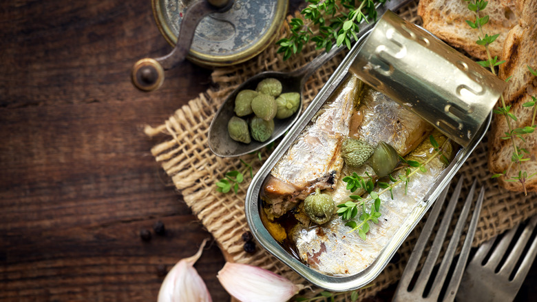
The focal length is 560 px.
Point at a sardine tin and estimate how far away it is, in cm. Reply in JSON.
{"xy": [394, 241], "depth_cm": 23.2}
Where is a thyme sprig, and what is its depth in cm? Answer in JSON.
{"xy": [374, 196], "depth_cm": 22.3}
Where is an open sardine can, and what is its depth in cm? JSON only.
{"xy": [408, 89], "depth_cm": 22.5}
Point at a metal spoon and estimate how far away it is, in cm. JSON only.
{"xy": [280, 125], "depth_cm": 26.2}
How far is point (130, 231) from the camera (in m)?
0.28
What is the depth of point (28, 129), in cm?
28.8
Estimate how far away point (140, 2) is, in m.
0.28
